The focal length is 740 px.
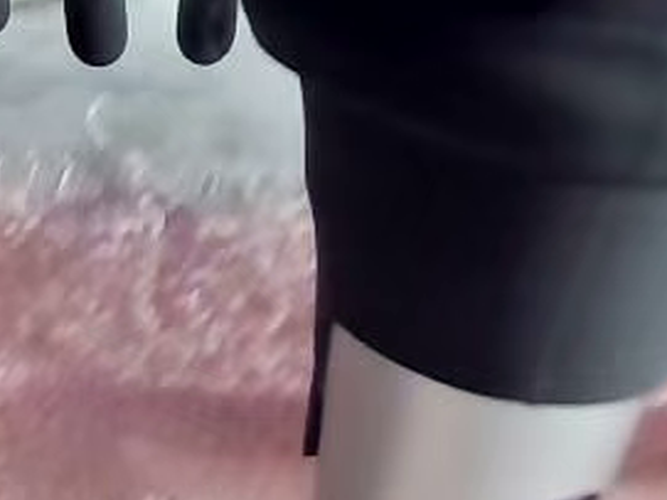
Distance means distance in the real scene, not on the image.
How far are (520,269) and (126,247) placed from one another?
124 mm

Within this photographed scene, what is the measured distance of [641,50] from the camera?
4.9 centimetres

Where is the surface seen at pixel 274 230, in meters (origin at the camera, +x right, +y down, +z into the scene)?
(-0.014, -0.004, 0.165)

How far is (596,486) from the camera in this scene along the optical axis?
0.07m

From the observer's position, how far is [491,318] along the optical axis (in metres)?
0.06

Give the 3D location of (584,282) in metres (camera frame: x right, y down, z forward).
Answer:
(0.017, 0.002, 0.055)

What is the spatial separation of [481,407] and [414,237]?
1.4 cm

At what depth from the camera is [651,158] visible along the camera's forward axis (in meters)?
0.05

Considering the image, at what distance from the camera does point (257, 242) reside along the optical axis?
164 millimetres

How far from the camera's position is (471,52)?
1.95 inches

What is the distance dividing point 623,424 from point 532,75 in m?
0.03

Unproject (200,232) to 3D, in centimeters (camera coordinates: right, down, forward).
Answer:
(-3.0, -0.4, 16.4)

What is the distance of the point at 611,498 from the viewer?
0.15m

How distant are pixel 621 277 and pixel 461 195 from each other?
0.040 feet

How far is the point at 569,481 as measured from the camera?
0.210 ft

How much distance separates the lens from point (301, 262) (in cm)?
16.4
